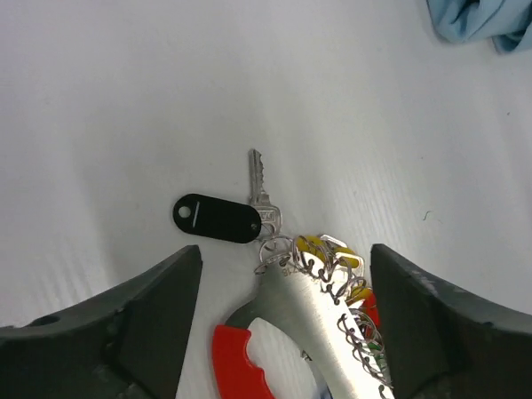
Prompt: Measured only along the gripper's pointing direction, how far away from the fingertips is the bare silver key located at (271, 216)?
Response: 0.045 m

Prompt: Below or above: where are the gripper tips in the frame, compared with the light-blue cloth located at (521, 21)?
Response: below

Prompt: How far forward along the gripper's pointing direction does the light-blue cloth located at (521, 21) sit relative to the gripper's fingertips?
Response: 0.193 m

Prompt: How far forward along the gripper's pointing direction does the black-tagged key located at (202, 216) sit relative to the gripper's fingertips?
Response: 0.035 m

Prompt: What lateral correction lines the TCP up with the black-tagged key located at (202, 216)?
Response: 0.044 m to the left

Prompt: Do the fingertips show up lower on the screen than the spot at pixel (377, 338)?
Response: no

